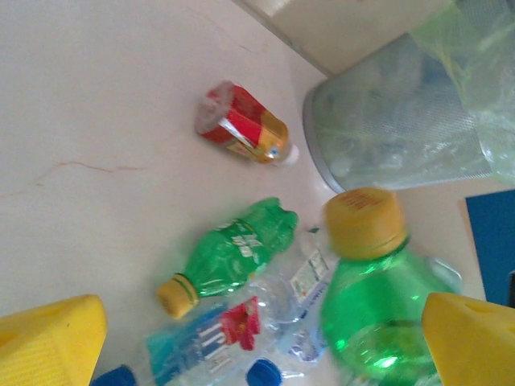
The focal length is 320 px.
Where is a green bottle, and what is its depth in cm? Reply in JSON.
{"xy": [233, 252], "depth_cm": 27.3}
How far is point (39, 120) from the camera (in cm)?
23.4
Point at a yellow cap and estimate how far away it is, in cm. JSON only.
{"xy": [365, 224], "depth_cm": 11.6}
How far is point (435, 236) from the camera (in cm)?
73.0
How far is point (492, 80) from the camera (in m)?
0.316
